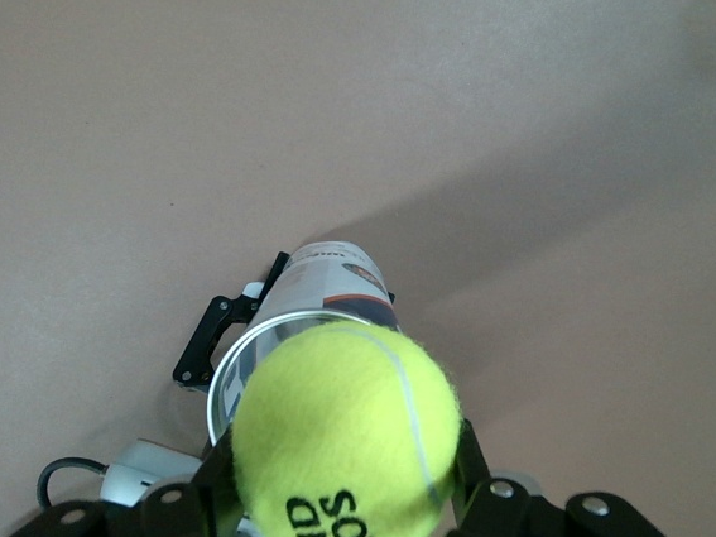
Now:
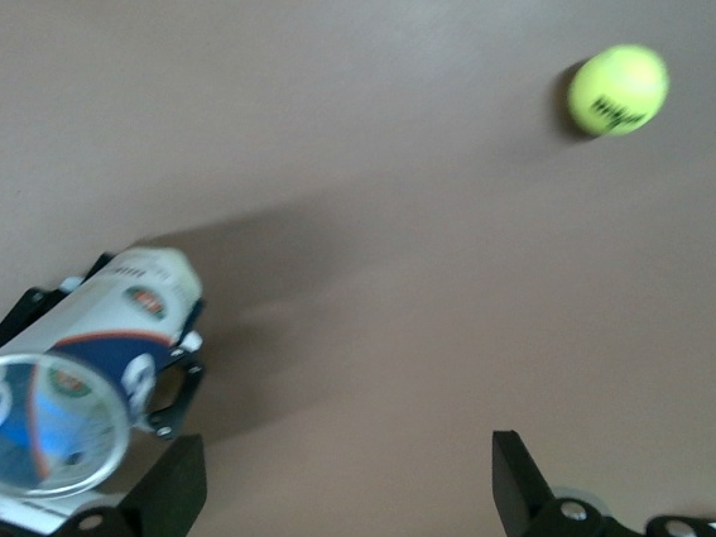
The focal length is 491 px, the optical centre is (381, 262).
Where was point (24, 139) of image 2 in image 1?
[185, 148]
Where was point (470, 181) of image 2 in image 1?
[660, 109]
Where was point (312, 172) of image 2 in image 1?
[484, 130]
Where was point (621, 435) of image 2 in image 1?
out of view
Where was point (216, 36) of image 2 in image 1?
[365, 0]
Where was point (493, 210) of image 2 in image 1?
[692, 139]
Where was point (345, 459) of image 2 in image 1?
[562, 469]
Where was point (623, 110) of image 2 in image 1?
out of view
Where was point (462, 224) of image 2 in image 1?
[659, 161]
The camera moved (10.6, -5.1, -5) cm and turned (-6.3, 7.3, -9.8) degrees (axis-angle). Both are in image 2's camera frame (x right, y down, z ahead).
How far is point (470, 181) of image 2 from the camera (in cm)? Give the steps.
Match in image 1: (660, 109)
Lens distortion: small
With the camera's turn undone = (660, 109) rotated by (6.3, -7.3, 9.8) degrees = (616, 104)
Parallax in x = 616 - 470 = 146 px
Pixels from centre = 616 - 381 = 235 px
Depth = (focal length * move right - pixels from centre * move ahead) / parallax = (491 * 10.6 - 235 * (-5)) / 146 = (5204.6 - (-1175)) / 146 = 6379.6 / 146 = 43.7 cm
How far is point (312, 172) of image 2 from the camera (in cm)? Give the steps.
Match in image 1: (484, 130)
Lens distortion: small
With the camera's turn undone = (484, 130) rotated by (6.3, -7.3, 9.8) degrees = (448, 89)
Parallax in x = 448 - 312 = 136 px
Pixels from centre = 448 - 381 = 67 px
Depth = (focal length * move right - pixels from centre * move ahead) / parallax = (491 * 10.6 - 67 * (-5)) / 136 = (5204.6 - (-335)) / 136 = 5539.6 / 136 = 40.7 cm
